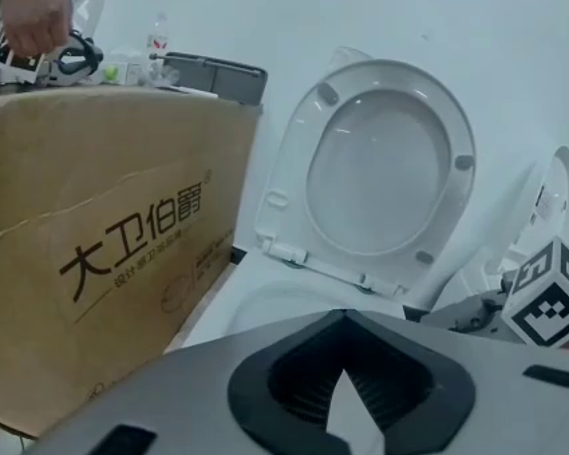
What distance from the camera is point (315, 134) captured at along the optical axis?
1.007 feet

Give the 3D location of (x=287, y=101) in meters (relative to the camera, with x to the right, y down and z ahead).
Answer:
(-0.008, -0.384, 0.559)

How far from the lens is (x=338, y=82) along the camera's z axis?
0.890 feet

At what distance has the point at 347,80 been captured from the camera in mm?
267

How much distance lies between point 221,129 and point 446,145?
18.89 inches

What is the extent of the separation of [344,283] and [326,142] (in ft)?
0.935

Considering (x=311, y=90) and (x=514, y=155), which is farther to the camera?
(x=514, y=155)

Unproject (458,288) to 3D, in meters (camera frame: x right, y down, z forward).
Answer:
(0.613, 0.243, 0.548)

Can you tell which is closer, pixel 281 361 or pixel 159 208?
pixel 281 361

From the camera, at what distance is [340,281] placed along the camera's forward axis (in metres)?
0.410

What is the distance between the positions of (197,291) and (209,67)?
640 millimetres

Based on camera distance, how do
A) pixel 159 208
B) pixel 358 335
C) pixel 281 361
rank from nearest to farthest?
pixel 281 361, pixel 358 335, pixel 159 208

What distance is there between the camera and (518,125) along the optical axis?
0.338 meters

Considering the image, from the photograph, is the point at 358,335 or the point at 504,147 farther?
the point at 504,147

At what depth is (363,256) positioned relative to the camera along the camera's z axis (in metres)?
0.358

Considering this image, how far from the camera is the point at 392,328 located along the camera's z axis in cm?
8.0

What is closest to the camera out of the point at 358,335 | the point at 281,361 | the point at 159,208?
the point at 281,361

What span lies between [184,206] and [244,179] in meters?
0.299

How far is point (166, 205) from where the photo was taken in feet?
1.310

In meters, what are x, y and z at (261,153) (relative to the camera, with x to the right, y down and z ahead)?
(-0.082, -0.243, 0.658)

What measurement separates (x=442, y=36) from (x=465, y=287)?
850mm

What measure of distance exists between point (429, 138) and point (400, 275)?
270 millimetres

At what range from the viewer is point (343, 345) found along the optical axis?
0.100 meters
